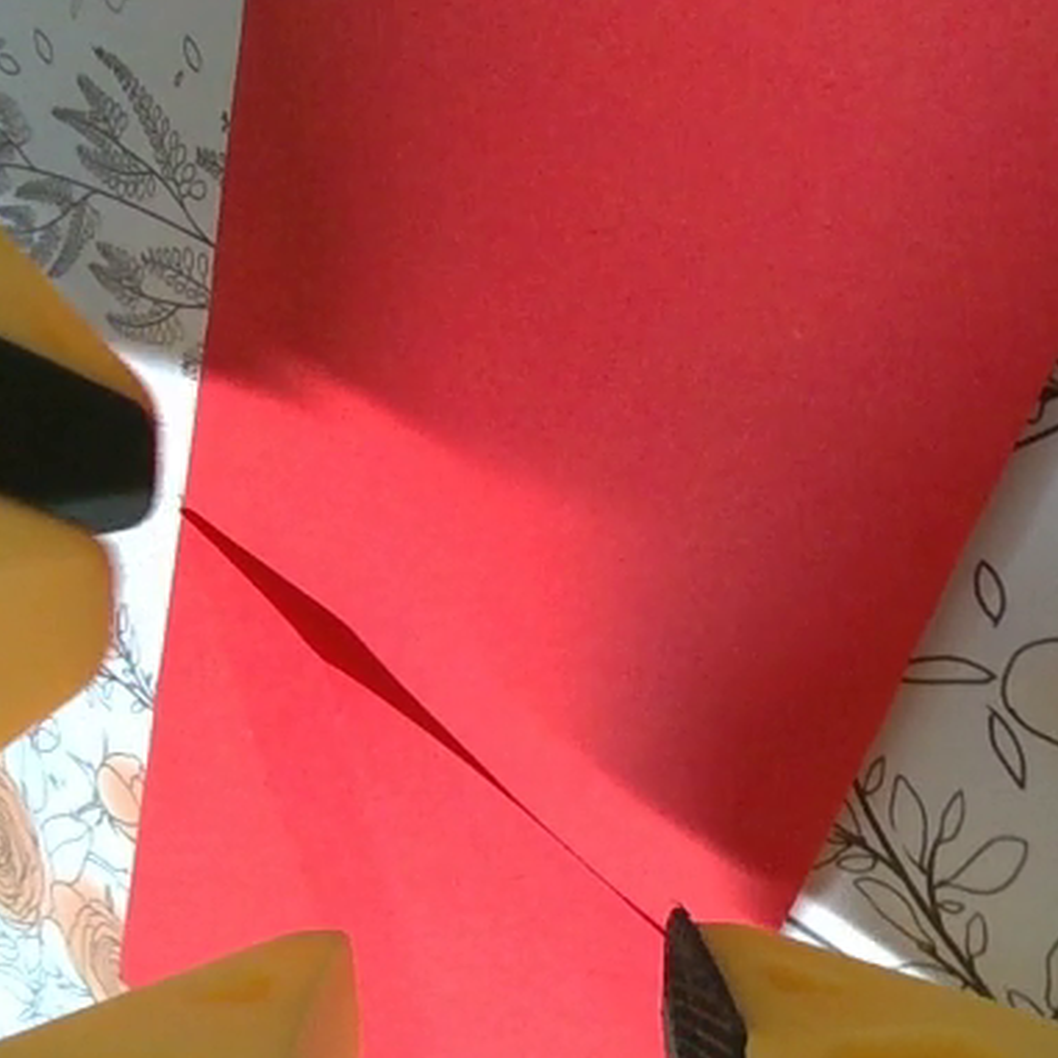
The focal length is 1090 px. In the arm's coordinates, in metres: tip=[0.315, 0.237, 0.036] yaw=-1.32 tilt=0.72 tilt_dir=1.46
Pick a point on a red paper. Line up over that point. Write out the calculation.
Red paper: pixel (667, 237)
Going straight down, the gripper lands at: (664, 869)
Error right in the picture ≈ 0.001 m
Error up in the picture ≈ 0.063 m
Picture right, in the arm's axes = (cos(yaw), sin(yaw)) = (cos(-1.32), sin(-1.32)) = (0.248, -0.969)
Picture up, in the arm's axes = (-sin(yaw), cos(yaw)) = (0.969, 0.248)
Move = error right × picture right + error up × picture up = 0.001 × (0.248, -0.969) + 0.063 × (0.969, 0.248) = (0.061, 0.015) m
New position = tip + move = (0.315, 0.237) + (0.061, 0.015) = (0.376, 0.252) m
Distance to move = √(0.061² + 0.015²) = 0.063 m
Lined up to begin with (within 0.02 m)? 0.063 ≥ 0.02, so no
